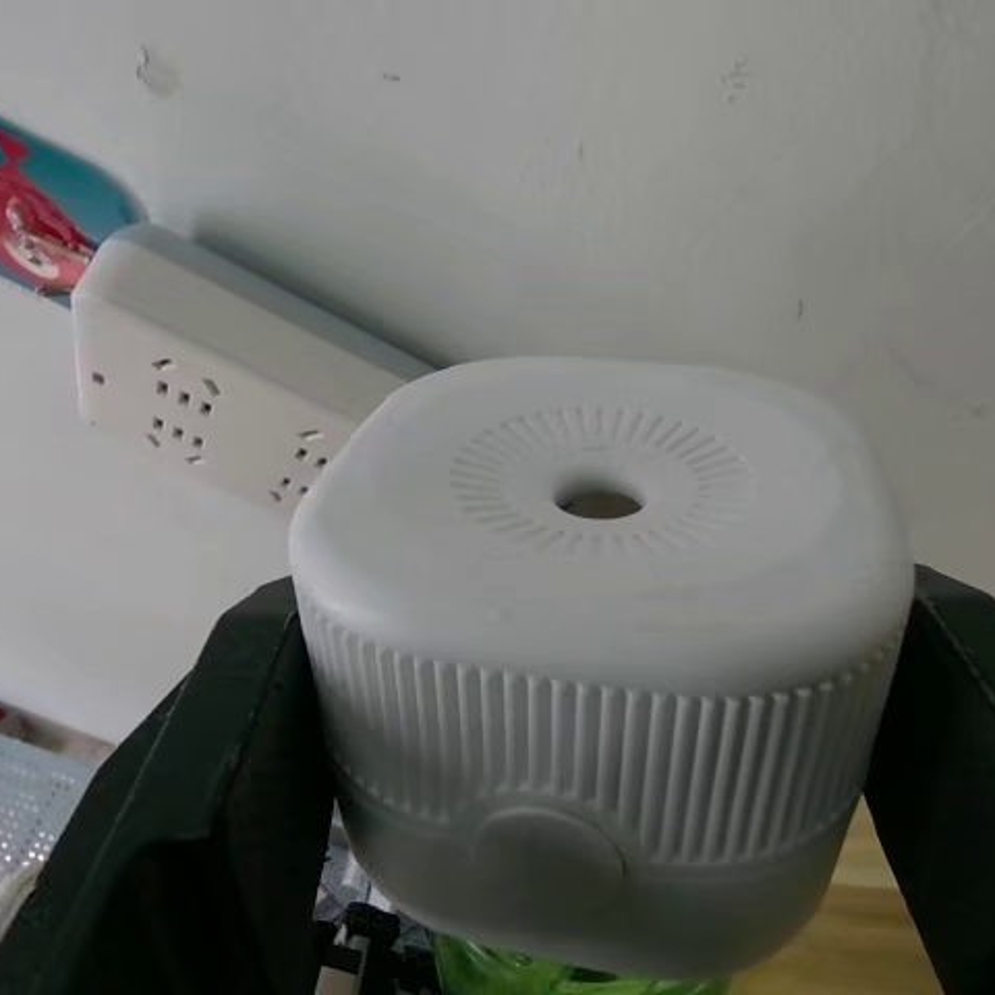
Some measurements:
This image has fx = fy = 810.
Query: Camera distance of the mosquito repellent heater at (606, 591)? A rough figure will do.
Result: Around 7 cm.
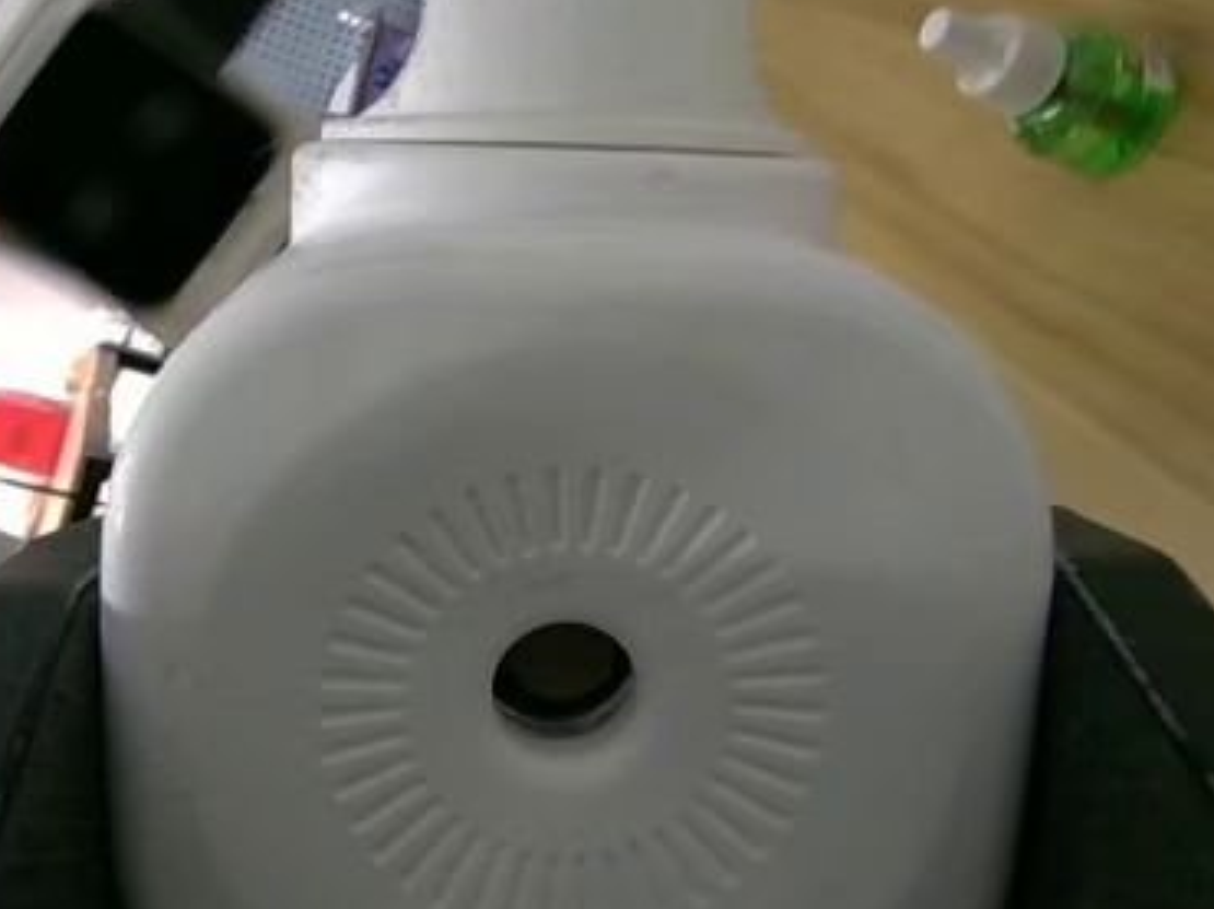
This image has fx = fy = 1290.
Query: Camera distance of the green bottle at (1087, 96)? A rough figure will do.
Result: Around 39 cm.
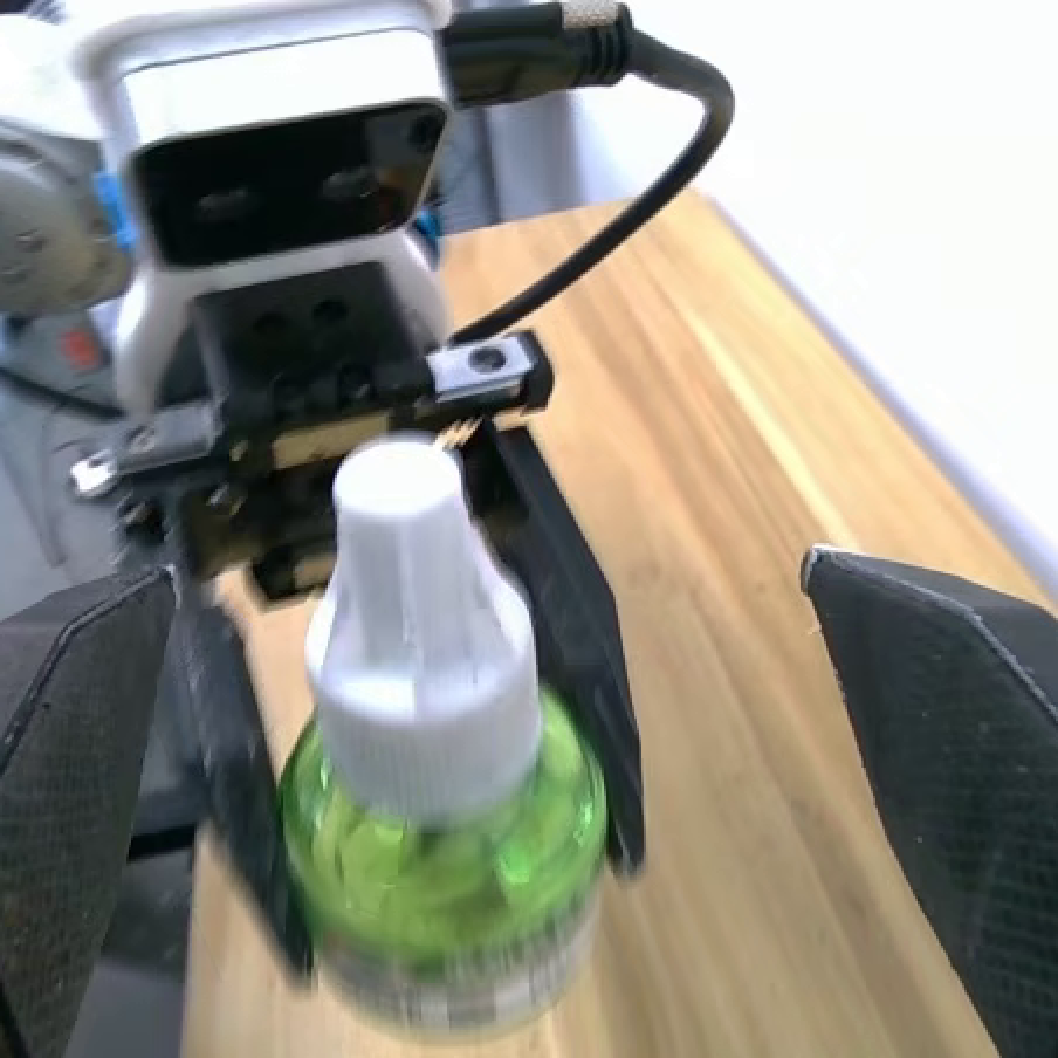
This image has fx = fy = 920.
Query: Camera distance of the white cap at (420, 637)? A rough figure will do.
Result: Around 10 cm.
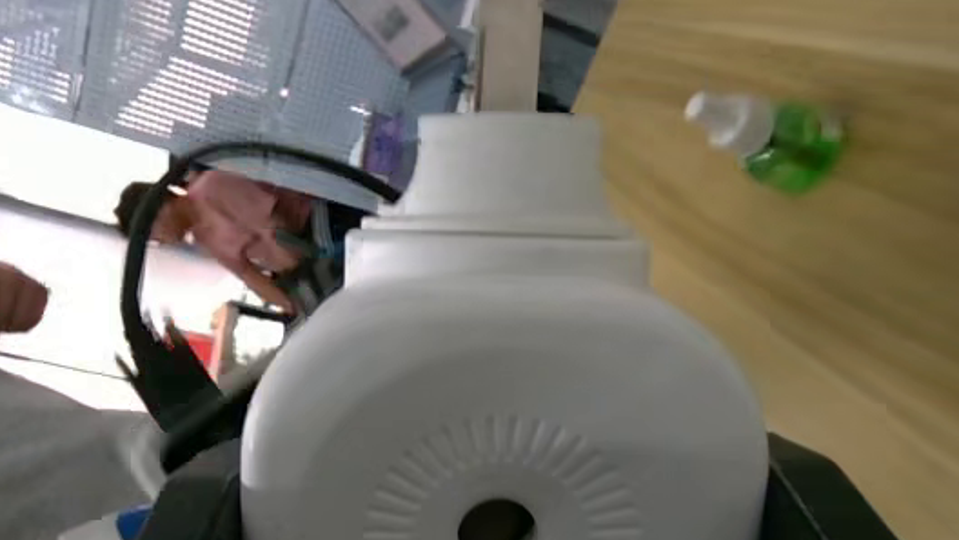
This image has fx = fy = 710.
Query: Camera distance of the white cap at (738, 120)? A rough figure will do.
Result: Around 35 cm.
